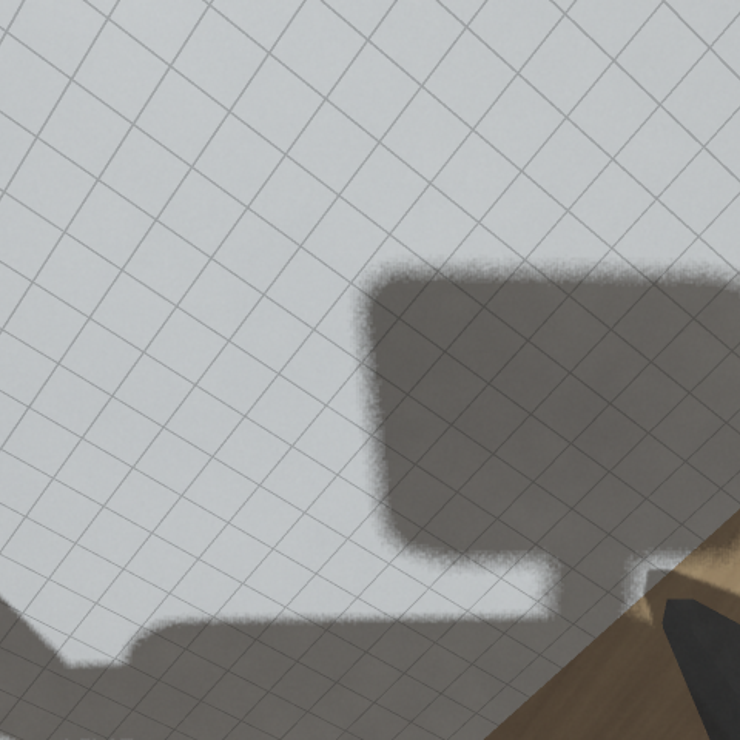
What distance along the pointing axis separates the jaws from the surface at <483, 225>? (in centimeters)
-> 1.7cm
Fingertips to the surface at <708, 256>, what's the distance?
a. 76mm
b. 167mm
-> a. 76mm
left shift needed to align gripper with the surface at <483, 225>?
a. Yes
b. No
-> b. No
